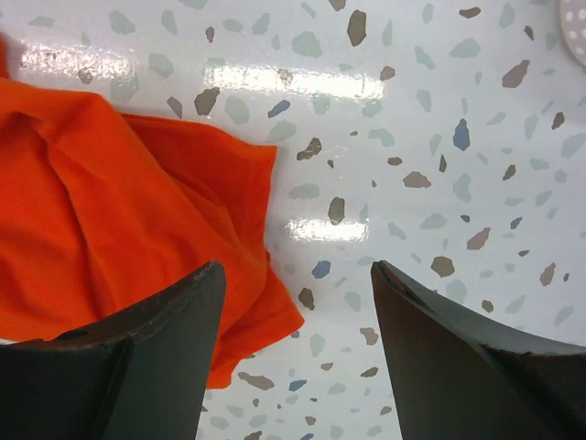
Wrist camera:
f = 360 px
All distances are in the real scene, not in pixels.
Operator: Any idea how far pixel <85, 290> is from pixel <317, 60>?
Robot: My estimate is 21.3 centimeters.
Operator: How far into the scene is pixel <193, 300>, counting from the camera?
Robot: I'd estimate 10.7 centimeters.
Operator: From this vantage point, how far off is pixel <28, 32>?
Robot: I'd say 20.6 centimeters.
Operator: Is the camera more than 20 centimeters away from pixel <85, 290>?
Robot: yep
